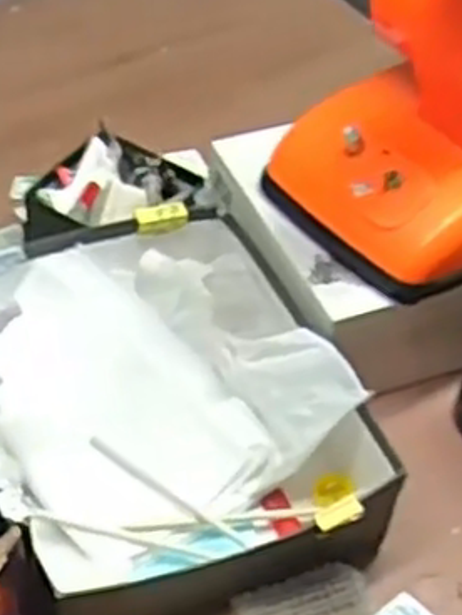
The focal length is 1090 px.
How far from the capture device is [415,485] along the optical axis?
0.839 metres

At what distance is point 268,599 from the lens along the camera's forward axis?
734 mm

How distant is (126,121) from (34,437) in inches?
16.91

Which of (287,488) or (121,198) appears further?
(121,198)

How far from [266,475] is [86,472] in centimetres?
13.4

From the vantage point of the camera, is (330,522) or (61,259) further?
(61,259)

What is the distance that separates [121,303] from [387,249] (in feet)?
0.674

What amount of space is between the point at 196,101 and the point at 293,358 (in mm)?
470

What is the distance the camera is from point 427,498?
83.1 centimetres

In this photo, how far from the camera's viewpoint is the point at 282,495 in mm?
813

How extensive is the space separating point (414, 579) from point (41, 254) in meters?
0.380

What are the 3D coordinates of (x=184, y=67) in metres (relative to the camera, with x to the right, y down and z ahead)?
(-0.051, -0.257, 1.239)

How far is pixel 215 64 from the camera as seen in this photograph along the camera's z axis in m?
1.259

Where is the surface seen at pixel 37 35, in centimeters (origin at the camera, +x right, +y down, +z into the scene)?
(-22.1, -30.5, 129.8)

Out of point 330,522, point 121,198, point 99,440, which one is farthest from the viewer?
point 121,198

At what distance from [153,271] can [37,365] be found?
11.6 centimetres

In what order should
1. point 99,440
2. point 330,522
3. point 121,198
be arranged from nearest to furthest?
point 330,522 < point 99,440 < point 121,198

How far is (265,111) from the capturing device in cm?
120.6

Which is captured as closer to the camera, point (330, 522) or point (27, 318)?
point (330, 522)

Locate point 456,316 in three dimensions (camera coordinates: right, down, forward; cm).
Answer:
(18.1, 0.9, 89.2)

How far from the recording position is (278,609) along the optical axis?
72.1cm

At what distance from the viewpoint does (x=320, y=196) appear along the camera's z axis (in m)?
0.851

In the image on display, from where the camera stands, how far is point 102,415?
824 mm
